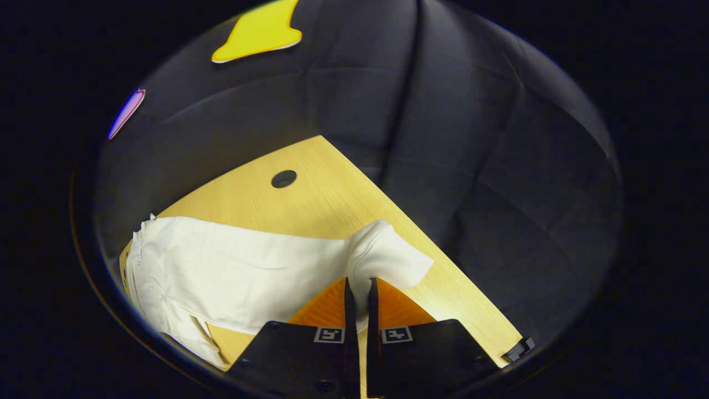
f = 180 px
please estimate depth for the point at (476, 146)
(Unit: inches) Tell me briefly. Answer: Somewhere near 15.2 inches.
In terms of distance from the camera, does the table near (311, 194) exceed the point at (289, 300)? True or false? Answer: True.
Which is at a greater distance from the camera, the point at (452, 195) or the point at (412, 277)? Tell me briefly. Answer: The point at (452, 195).
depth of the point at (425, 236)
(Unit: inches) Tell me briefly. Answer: It's 9.4 inches away.
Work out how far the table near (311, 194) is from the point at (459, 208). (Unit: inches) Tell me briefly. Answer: Just about 20.1 inches.
